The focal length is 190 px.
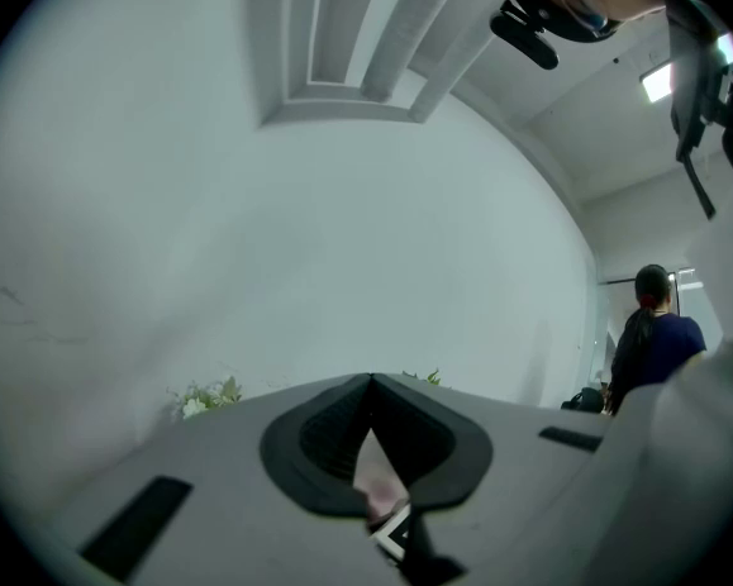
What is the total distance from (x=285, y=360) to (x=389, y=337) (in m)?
0.294

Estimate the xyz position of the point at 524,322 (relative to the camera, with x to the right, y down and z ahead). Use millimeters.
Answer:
(748, 148, 754)

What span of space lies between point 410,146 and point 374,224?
42.5cm

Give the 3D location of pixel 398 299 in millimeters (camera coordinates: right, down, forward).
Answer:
(95, 19, 572)

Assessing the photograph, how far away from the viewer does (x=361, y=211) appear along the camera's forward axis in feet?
1.840

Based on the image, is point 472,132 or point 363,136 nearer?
point 363,136

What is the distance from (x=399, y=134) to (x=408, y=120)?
13.4 centimetres

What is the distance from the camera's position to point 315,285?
1.660ft

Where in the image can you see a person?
[657, 328]

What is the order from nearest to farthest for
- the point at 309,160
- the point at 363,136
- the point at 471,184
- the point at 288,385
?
the point at 288,385 → the point at 309,160 → the point at 363,136 → the point at 471,184

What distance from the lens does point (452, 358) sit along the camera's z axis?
0.612 metres

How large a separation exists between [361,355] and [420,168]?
2.325ft

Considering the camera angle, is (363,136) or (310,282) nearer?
(310,282)

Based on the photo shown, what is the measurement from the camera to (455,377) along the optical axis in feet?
1.998

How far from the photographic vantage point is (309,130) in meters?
0.528

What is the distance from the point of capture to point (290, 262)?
0.491 m

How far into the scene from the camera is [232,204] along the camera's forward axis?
0.449 meters

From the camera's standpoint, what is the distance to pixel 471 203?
28.00 inches
